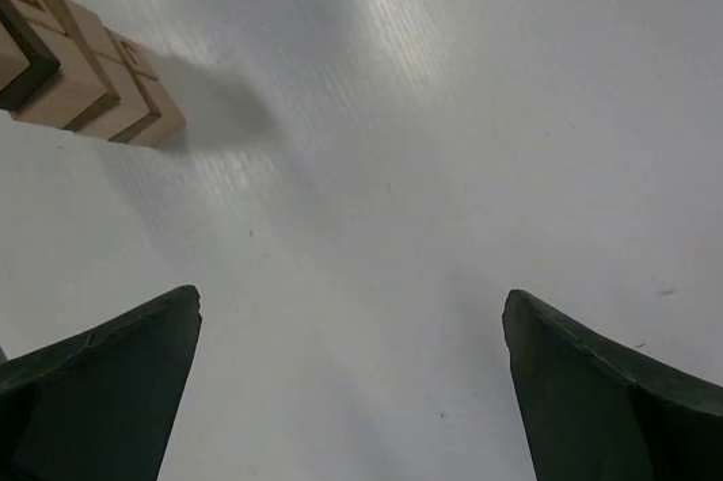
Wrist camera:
Input: the tower near (40,48) less than 7 cm from the end effector fingertips
Output: Nope
